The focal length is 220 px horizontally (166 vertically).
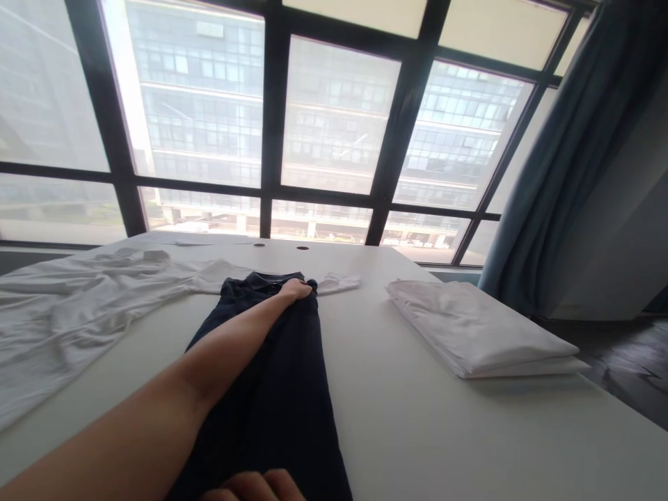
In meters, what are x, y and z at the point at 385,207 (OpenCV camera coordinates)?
(0.365, -0.409, 1.575)

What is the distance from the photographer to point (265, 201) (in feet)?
5.04

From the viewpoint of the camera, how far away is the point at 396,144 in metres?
1.45

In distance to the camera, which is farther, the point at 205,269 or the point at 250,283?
the point at 205,269

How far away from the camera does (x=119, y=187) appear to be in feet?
4.33

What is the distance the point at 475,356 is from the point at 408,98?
183.1 centimetres

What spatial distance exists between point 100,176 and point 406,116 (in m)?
1.90

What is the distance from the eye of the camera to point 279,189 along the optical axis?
153.1cm

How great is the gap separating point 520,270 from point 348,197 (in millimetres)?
1577

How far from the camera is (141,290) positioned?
51.6 cm

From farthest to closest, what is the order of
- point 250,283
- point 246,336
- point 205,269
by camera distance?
point 205,269 → point 250,283 → point 246,336

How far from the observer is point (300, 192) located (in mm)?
1565

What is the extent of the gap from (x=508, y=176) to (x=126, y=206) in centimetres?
269.1

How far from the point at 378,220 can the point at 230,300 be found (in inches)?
52.25

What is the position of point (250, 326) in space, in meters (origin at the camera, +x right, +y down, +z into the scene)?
(-0.120, 0.144, 0.316)

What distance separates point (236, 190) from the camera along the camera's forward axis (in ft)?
4.84

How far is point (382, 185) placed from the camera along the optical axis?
1524 mm

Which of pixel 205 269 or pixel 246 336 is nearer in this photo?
pixel 246 336

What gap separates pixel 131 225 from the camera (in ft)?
4.71

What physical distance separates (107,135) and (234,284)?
1.44 metres

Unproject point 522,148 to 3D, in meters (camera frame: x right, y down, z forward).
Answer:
(1.428, -1.029, 1.689)

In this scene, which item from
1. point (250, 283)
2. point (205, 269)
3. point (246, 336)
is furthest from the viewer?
point (205, 269)
